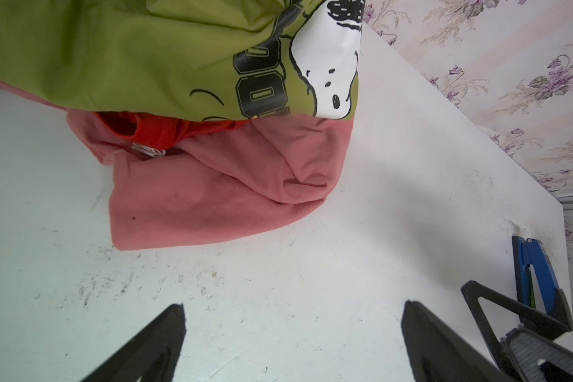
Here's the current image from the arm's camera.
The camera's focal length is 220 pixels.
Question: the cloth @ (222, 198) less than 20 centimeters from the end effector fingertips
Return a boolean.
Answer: True

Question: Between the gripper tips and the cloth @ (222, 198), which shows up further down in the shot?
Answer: The gripper tips

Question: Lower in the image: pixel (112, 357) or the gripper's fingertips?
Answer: Pixel (112, 357)

